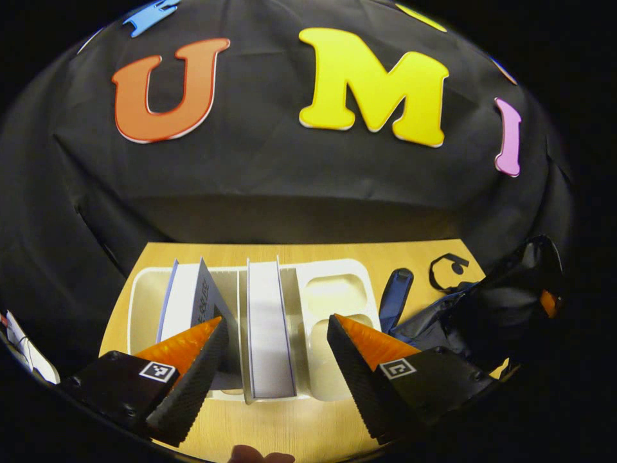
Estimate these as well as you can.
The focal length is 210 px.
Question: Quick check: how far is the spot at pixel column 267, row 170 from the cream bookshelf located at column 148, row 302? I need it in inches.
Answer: 13.5 inches

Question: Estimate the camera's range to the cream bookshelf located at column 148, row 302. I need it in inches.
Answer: 7.7 inches

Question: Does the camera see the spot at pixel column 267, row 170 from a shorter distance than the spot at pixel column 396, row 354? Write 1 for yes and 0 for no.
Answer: 0

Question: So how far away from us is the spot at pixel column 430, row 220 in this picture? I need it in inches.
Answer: 21.7 inches

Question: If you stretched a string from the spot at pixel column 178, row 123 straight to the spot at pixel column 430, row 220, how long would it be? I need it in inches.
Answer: 28.0 inches

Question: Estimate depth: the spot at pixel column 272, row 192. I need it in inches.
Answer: 16.9 inches

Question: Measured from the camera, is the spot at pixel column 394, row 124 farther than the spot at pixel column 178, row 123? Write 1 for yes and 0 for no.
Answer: 1

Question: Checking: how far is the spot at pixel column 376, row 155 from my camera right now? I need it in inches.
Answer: 15.4 inches

